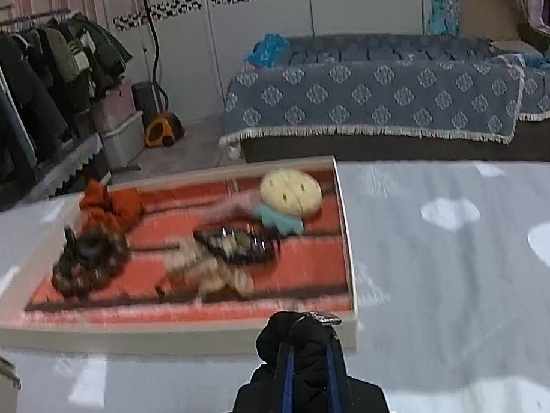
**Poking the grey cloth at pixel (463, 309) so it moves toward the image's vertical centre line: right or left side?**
Right.

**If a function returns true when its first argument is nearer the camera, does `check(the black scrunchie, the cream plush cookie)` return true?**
Yes.

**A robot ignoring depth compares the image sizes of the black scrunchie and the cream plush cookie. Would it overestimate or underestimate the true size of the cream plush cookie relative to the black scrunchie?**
Underestimate.

